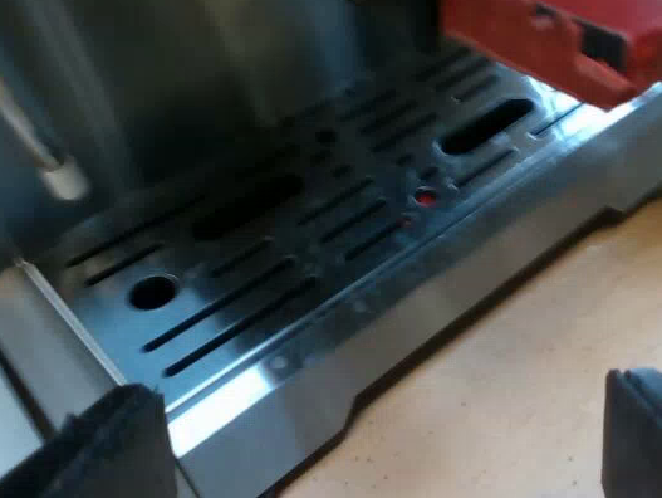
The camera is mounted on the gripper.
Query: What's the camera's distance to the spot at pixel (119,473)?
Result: 3.9 inches
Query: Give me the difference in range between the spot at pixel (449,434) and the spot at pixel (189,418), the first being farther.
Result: 1.6 inches
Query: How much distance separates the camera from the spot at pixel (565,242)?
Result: 14.4 inches
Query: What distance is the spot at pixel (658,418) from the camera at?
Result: 3.8 inches
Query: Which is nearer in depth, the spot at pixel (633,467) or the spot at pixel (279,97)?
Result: the spot at pixel (633,467)
